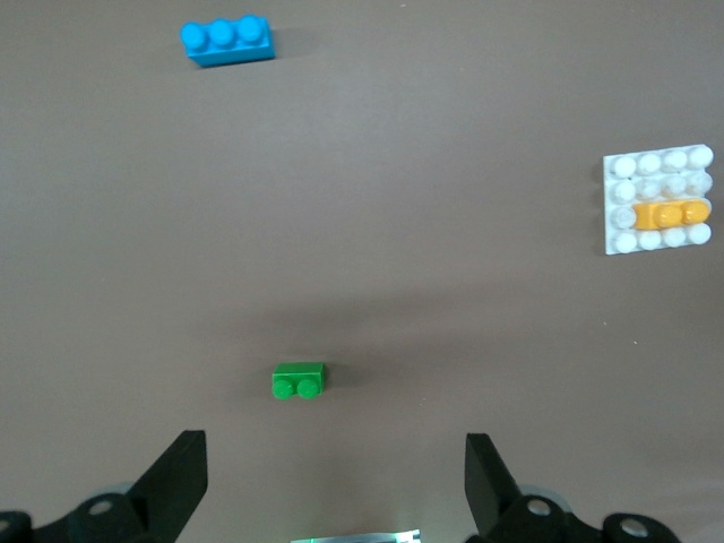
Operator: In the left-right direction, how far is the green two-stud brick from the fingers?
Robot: Left by 7.6 cm.
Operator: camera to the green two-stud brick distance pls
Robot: 55.7 cm.
